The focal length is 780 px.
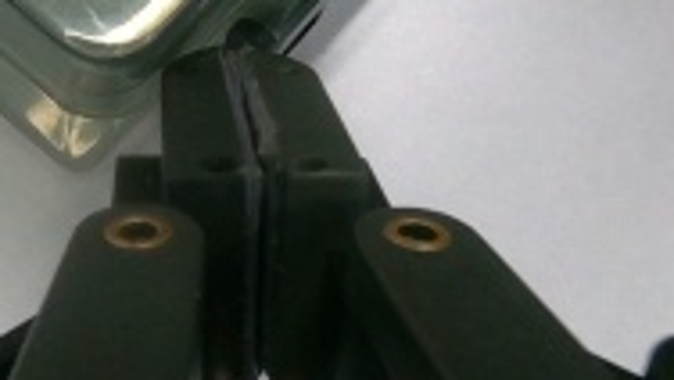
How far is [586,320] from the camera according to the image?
0.148m

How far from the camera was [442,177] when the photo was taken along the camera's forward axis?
5.78 inches

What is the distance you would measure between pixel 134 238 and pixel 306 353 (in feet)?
0.084

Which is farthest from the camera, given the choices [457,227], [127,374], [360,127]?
[360,127]

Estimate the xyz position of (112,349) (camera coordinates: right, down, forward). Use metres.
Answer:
(-0.018, 0.013, 0.062)

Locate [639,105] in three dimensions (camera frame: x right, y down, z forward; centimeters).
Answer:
(5.9, -1.7, 16.9)

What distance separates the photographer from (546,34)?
16.7cm

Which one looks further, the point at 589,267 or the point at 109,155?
the point at 589,267

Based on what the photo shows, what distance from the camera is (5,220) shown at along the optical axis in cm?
11.5

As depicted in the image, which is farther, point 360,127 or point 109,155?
point 360,127

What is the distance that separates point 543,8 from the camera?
0.552 feet

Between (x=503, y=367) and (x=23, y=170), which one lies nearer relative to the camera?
(x=503, y=367)

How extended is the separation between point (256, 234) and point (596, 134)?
97 mm

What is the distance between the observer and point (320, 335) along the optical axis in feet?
0.297

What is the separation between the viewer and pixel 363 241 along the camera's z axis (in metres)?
0.080

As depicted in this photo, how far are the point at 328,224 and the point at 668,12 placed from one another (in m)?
0.124

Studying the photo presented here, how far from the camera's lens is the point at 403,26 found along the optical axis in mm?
154

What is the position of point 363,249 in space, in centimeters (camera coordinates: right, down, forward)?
(0.2, 0.6, 8.0)

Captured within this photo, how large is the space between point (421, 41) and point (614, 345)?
65 millimetres

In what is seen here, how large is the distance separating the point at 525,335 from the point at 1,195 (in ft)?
0.272

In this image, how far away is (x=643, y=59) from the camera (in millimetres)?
174

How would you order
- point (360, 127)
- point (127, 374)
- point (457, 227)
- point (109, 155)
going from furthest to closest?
1. point (360, 127)
2. point (109, 155)
3. point (457, 227)
4. point (127, 374)

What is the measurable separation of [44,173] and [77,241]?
50 millimetres
